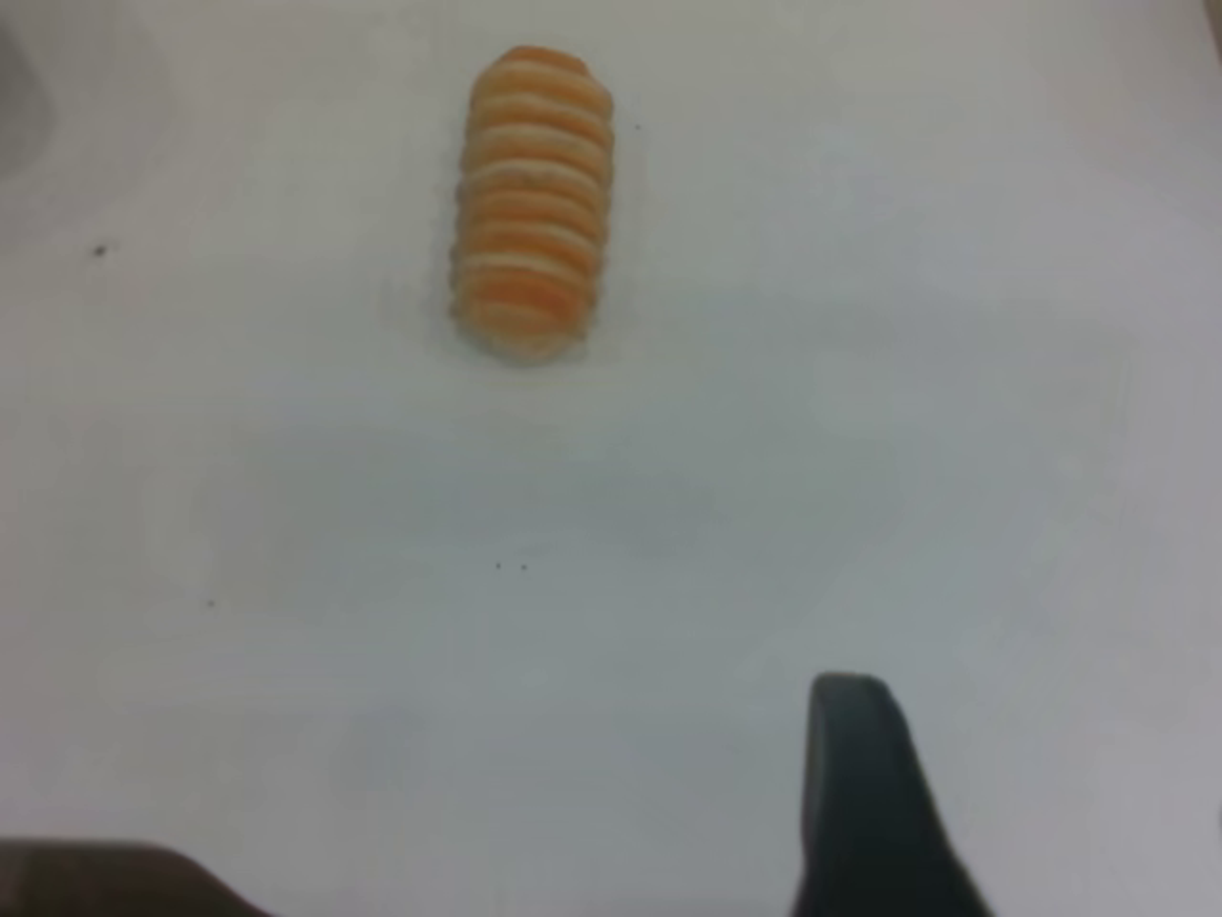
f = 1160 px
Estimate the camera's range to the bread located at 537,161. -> 476mm
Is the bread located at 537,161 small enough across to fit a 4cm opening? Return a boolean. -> false
